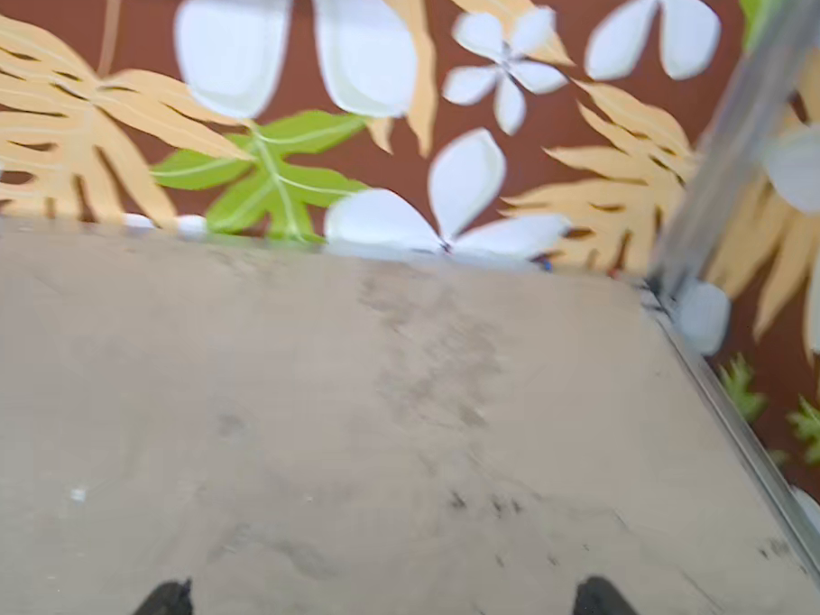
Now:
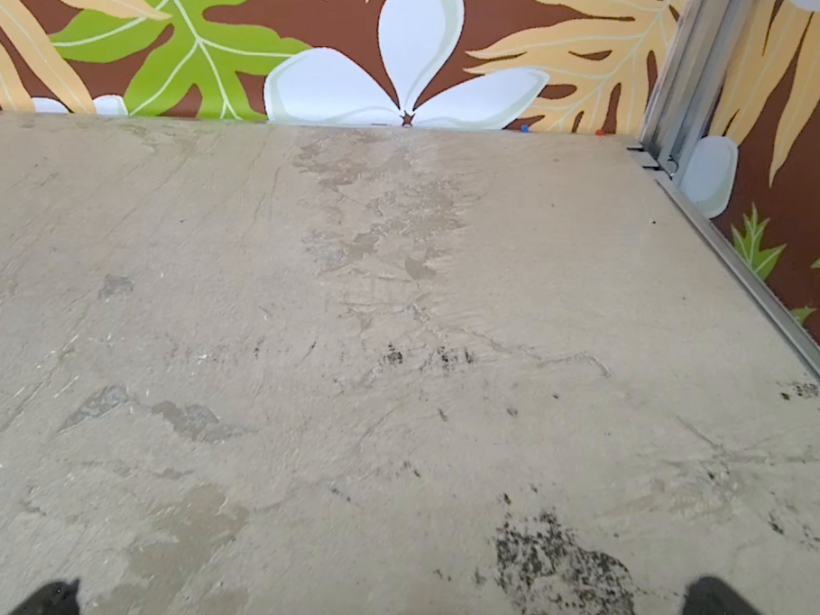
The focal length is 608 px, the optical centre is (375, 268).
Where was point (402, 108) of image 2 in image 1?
[443, 239]
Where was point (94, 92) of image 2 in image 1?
[179, 211]
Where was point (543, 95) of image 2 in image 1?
[565, 236]
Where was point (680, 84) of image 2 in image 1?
[682, 234]
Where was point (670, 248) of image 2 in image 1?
[673, 402]
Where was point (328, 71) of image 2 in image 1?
[383, 206]
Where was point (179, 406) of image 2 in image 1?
[296, 545]
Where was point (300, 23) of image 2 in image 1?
[364, 169]
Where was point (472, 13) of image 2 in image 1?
[510, 170]
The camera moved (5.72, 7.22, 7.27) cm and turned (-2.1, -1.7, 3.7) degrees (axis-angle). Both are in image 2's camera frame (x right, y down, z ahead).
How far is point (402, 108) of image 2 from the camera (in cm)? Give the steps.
In image 1: (443, 239)
Lens distortion: small, but non-square pixels can throw off triangulation
Estimated depth ~ 50.7 cm
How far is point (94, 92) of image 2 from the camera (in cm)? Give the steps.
In image 1: (179, 211)
Lens distortion: small, but non-square pixels can throw off triangulation
Estimated depth ~ 47.5 cm
